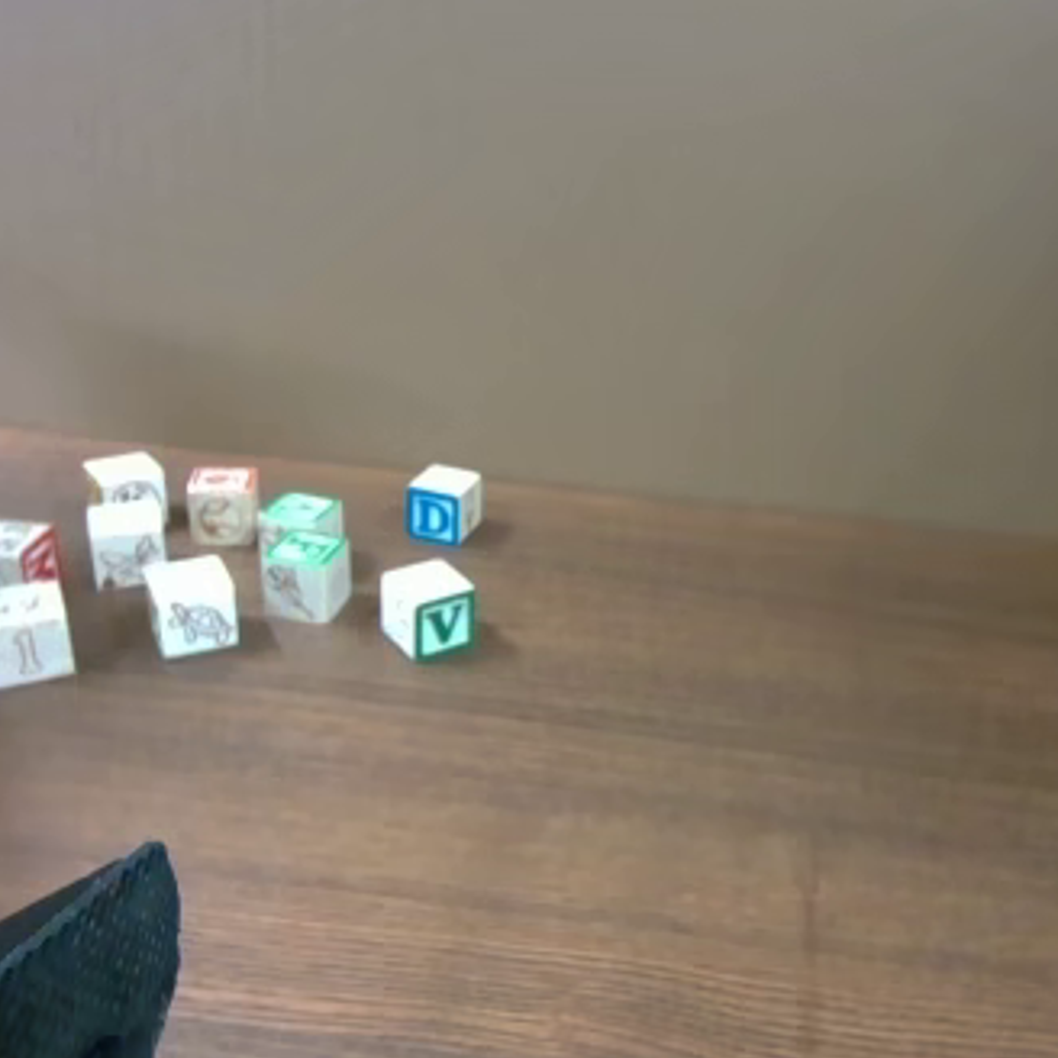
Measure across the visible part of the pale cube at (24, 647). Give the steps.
Real size ≈ 3.9 cm
Opposite edges: (14, 584), (30, 683)
Size in the image = √((30 - 14)² + (683 - 584)²) = 100 px
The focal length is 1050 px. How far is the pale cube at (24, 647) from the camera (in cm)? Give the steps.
Distance from the camera = focal length × real size / size in the image = 1050 × 3.9 / 100 = 41.0 cm
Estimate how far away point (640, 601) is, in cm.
51.5
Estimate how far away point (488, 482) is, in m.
0.625
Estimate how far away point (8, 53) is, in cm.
53.1
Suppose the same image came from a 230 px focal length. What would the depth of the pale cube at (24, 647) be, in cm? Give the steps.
Distance from the camera = focal length × real size / size in the image = 230 × 3.9 / 100 = 9.0 cm
